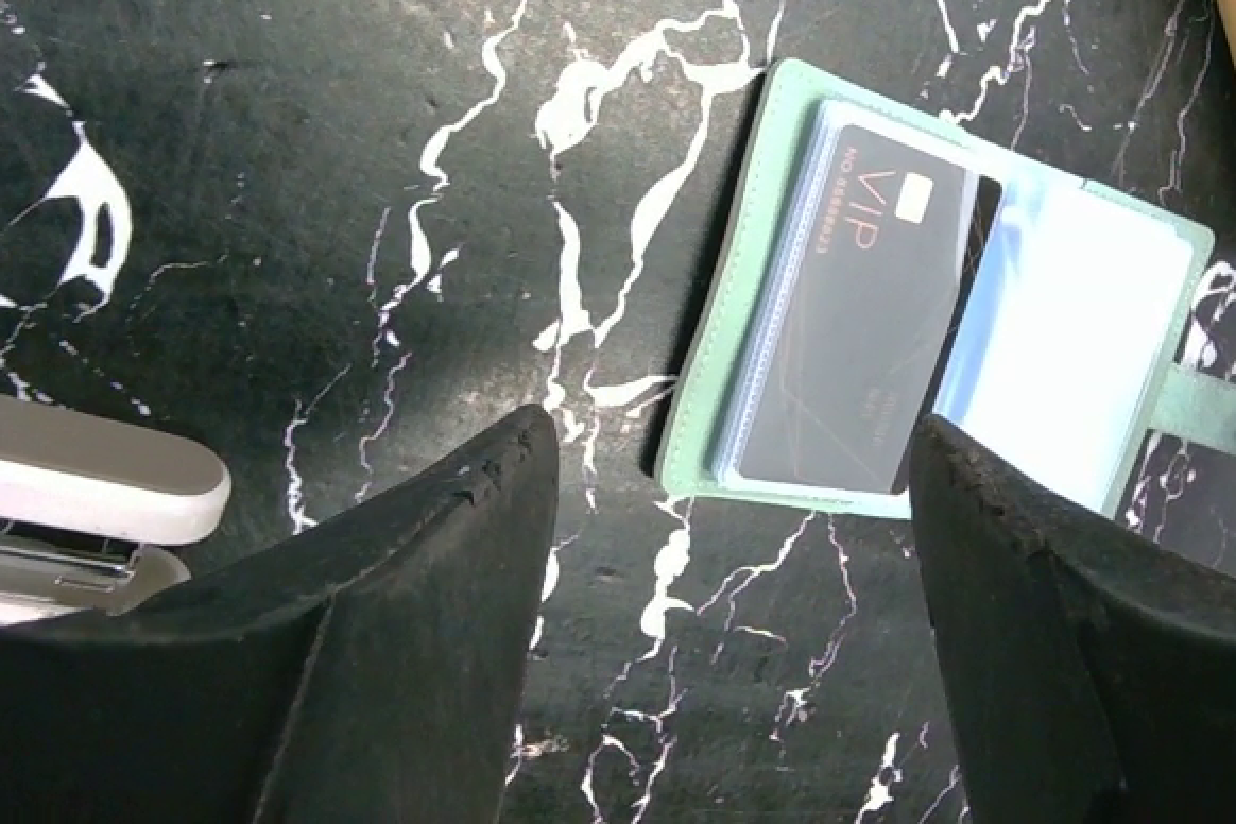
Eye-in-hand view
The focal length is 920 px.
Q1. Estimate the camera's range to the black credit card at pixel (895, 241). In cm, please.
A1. 22.3 cm

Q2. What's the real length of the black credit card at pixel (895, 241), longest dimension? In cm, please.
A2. 8.6 cm

